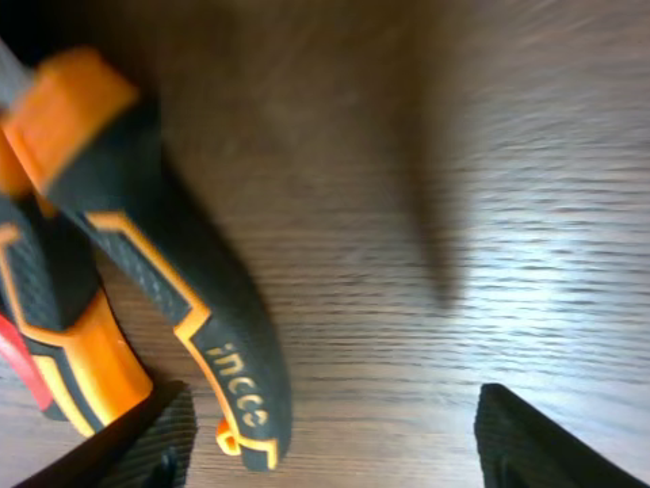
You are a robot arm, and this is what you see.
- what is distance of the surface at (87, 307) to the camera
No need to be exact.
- 0.10 meters or so.
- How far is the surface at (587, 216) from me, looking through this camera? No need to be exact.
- The depth is 0.09 meters.
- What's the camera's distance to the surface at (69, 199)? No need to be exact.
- The surface at (69, 199) sits about 0.07 meters away.
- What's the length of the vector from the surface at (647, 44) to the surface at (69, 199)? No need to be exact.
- I get 0.10 meters.
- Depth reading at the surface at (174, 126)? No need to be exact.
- Roughly 0.09 meters.
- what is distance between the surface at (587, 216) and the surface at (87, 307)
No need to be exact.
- About 0.11 meters apart.
